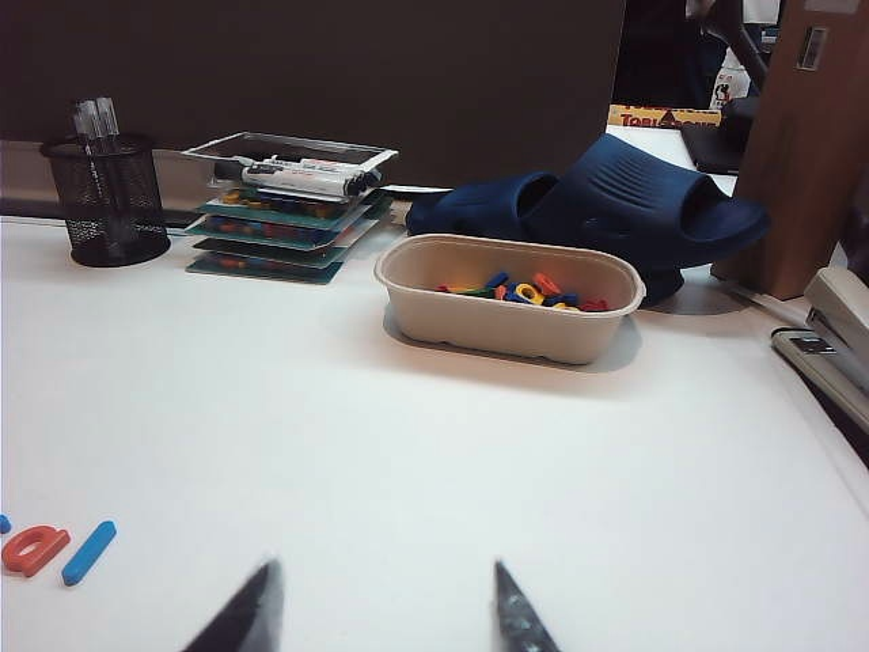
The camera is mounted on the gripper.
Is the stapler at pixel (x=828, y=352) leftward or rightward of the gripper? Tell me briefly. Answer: That's right.
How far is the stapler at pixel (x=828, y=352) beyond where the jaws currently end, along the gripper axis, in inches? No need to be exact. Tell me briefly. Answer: About 12 in.
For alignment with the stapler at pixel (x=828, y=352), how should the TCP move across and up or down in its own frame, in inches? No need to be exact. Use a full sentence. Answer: It's 11 in right and 6 in down in the gripper's frame.
